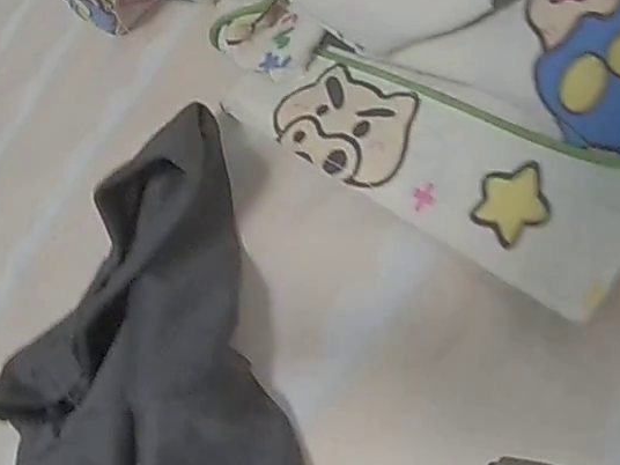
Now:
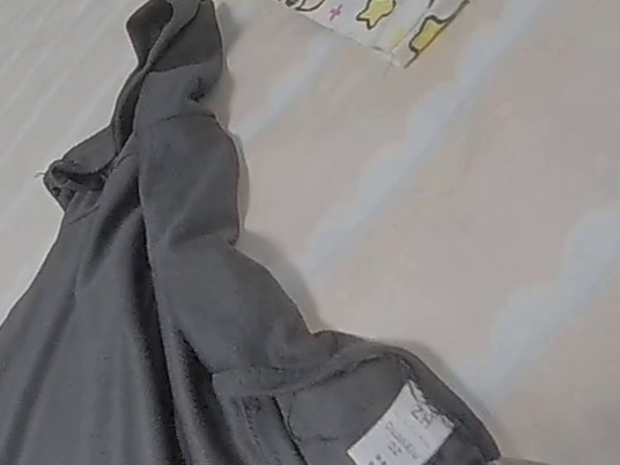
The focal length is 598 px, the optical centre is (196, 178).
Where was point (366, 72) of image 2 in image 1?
[509, 321]
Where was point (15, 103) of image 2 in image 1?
out of view
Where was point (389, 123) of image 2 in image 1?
[570, 429]
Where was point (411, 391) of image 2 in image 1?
out of view
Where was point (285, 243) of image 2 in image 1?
out of view
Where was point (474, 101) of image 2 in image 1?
out of view
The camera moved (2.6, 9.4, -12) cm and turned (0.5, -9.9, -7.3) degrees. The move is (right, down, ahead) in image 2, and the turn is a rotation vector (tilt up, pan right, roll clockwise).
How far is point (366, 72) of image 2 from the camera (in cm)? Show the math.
Match in image 1: (509, 321)
Lens distortion: too large to triangulate
Depth by eye ~ 24.5 cm
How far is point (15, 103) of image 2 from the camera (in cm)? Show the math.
Match in image 1: out of view, so can't triangulate
Depth by eye ~ 53.9 cm
